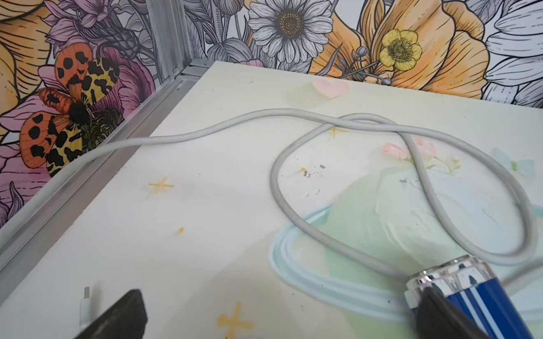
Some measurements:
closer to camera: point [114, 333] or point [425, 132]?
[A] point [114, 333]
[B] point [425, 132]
A
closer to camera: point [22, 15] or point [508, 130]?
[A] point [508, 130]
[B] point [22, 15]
B
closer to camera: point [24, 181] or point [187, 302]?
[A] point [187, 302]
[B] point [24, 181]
A
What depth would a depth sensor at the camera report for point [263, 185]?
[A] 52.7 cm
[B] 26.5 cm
B
